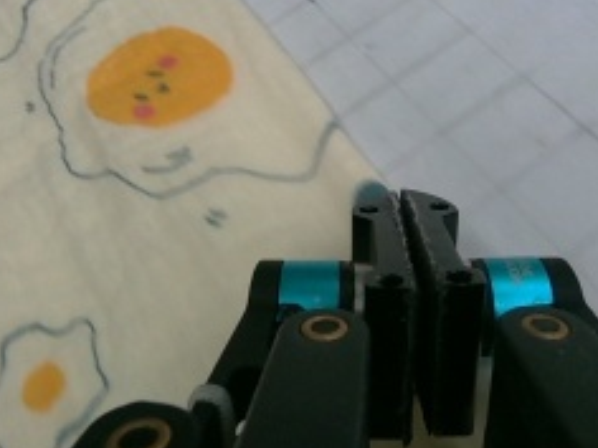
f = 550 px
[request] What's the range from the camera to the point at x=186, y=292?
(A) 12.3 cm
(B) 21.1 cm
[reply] A
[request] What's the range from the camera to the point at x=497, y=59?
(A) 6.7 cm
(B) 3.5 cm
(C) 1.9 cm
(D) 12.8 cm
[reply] D
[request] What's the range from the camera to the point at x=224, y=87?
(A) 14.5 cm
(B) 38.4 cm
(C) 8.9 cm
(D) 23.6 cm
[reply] A
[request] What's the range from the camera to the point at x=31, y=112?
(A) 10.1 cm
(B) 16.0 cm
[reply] B
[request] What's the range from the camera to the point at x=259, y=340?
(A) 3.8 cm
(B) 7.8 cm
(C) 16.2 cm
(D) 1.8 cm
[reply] B
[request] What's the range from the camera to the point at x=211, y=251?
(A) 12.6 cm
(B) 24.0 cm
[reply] A
